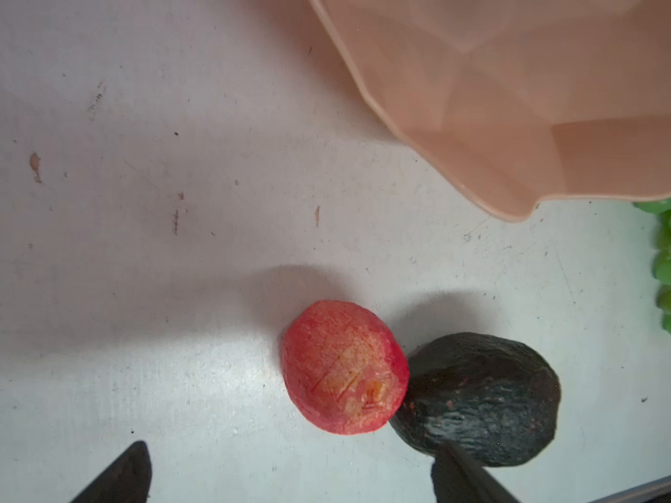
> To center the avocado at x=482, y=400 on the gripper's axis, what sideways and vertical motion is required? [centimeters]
9.1 centimeters to the right, 2.5 centimeters down
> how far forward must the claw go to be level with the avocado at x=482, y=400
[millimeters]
47 millimeters
